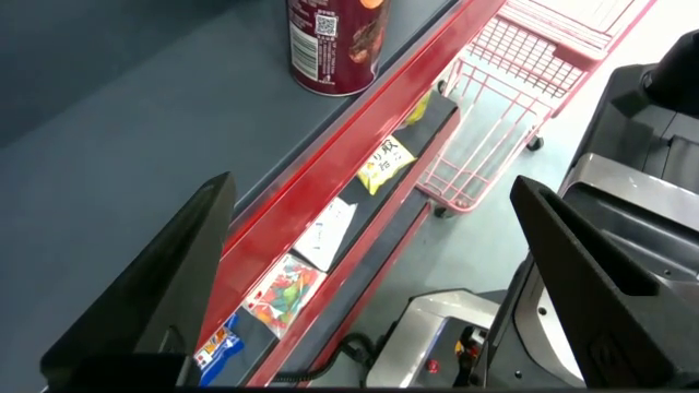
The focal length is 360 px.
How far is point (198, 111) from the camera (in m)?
0.240
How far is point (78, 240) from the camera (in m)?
0.192
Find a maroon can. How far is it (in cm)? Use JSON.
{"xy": [335, 26], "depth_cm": 21.6}
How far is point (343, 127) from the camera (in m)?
0.243
